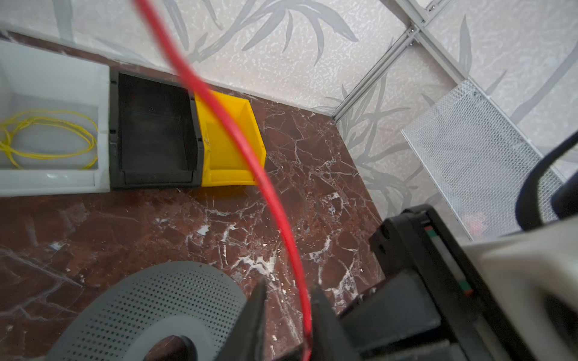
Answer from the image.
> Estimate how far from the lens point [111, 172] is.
277 mm.
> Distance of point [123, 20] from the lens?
410 mm.
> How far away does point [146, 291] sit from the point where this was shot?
225 mm.
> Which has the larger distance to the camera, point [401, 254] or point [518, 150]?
Point [518, 150].
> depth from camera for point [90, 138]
321 mm.
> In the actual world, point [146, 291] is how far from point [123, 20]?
490 mm.
